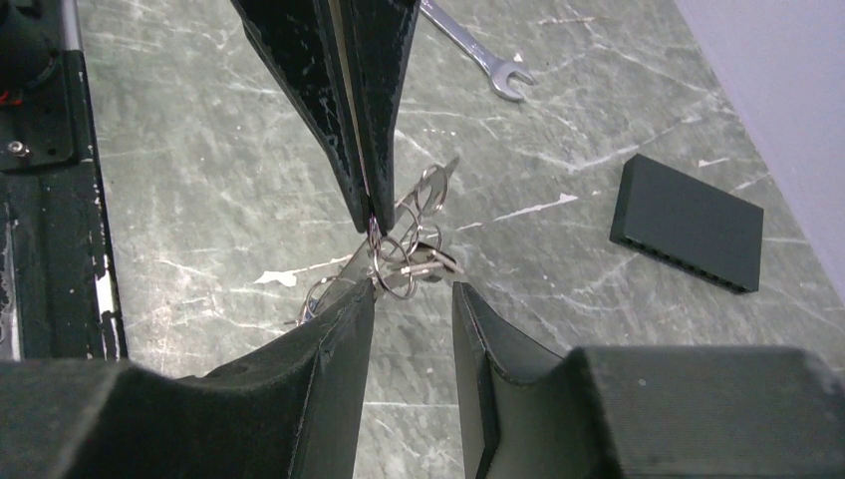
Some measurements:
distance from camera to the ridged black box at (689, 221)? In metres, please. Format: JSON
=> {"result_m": 0.450}
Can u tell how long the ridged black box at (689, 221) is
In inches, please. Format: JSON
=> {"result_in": 6.5}
